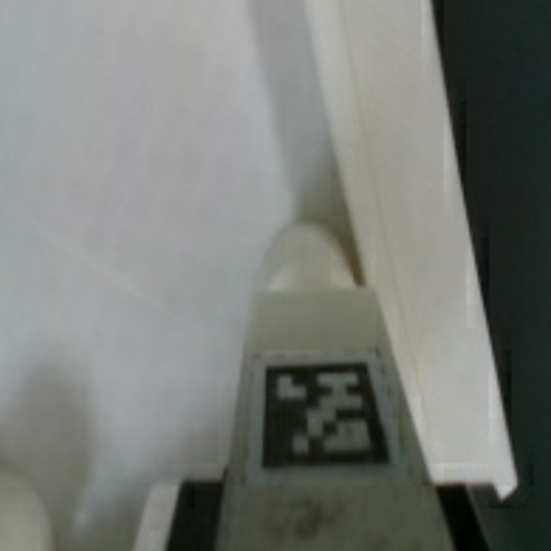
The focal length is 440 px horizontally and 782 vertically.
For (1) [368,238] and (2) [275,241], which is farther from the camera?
(2) [275,241]

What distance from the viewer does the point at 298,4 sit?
13.5 centimetres

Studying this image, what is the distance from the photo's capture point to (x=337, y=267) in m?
0.13

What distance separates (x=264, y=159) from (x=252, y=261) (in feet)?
0.06

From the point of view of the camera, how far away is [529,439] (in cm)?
15.5

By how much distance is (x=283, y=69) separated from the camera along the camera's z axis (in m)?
0.14

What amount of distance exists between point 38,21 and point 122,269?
0.05 m

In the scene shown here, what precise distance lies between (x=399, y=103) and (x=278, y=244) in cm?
4.6

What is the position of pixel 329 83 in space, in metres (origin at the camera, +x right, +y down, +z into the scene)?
(0.014, -0.027, 0.112)

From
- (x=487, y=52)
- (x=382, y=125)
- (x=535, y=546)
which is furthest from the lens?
(x=535, y=546)

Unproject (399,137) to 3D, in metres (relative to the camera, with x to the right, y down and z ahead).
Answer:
(0.032, -0.020, 0.114)

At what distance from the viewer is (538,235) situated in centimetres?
14.6

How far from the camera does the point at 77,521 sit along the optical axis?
0.524 ft

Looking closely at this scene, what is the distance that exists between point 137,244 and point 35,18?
0.05 m

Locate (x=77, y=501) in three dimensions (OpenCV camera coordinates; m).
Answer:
(-0.069, 0.044, 0.159)

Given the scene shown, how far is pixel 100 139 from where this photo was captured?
0.462 feet

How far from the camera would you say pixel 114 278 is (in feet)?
0.48

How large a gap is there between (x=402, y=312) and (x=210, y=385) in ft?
0.22

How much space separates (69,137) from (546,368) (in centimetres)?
16.3

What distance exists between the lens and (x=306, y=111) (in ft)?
0.46

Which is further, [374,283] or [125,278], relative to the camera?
[125,278]

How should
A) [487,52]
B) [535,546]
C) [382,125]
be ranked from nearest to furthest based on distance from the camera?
[382,125]
[487,52]
[535,546]

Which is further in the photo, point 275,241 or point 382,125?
point 275,241
